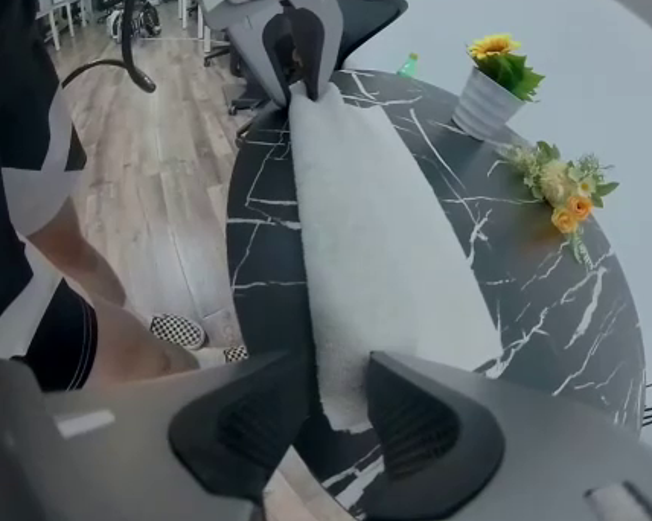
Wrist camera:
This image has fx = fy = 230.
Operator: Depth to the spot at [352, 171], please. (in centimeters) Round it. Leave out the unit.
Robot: 17
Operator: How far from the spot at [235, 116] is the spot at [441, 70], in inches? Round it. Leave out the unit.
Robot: 50
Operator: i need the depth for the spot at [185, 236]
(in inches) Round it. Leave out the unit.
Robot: 35
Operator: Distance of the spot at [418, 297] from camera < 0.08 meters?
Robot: Nope.
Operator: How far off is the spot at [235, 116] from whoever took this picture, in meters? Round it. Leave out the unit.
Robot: 1.32
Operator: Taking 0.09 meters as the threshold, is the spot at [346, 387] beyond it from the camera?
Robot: Yep.
